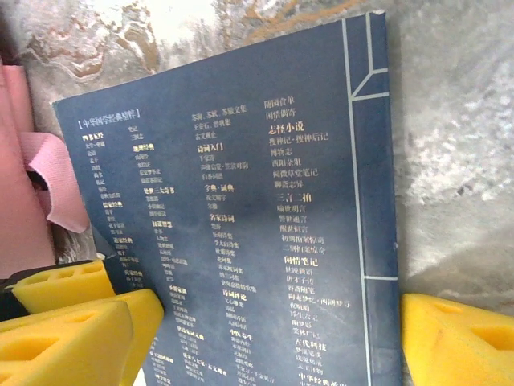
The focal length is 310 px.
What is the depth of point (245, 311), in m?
0.115
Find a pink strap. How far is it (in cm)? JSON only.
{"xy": [52, 178], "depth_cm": 17.6}
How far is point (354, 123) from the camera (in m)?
0.080
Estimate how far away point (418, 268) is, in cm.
8.9
